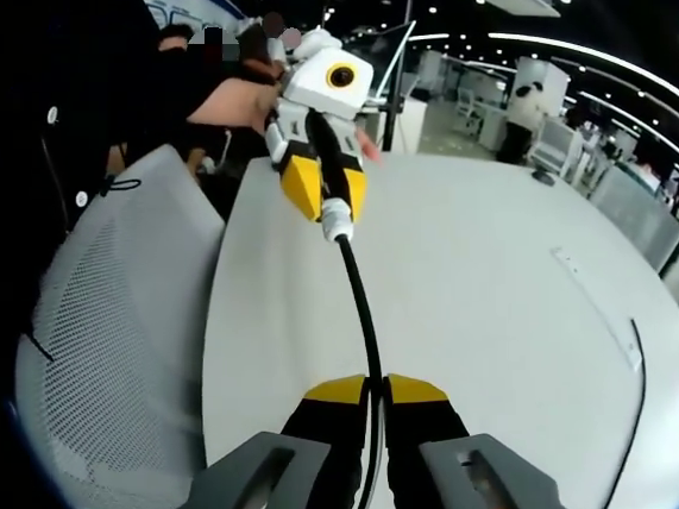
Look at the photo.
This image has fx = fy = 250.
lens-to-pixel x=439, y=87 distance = 4.042 metres
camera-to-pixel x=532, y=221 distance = 0.439 metres
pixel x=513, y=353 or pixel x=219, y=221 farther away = Pixel x=219, y=221
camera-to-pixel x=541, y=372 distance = 0.199 metres
